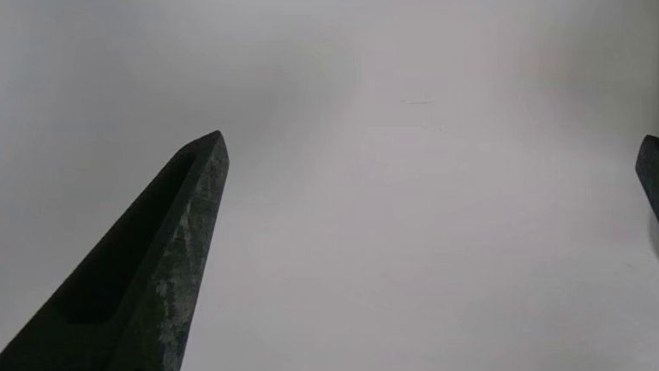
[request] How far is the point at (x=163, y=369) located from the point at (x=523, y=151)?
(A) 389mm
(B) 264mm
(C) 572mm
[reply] (B) 264mm
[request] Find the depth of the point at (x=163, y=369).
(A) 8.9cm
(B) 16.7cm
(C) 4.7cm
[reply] (A) 8.9cm
